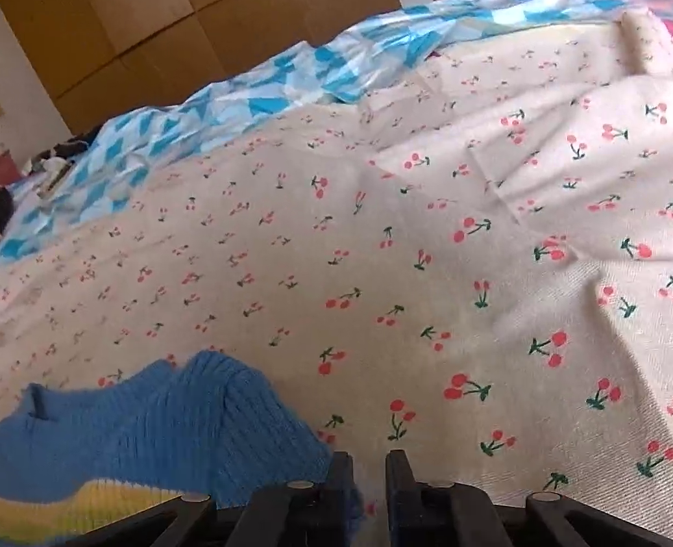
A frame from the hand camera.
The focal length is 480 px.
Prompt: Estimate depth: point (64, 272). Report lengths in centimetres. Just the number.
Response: 42.5

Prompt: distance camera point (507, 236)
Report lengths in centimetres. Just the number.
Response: 19.7

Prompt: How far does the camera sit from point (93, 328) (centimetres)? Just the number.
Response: 34.5

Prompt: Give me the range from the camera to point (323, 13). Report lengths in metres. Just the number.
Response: 1.974

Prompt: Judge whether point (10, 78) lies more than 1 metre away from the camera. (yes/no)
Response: yes

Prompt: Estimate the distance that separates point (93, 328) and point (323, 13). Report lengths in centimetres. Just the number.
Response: 203.9

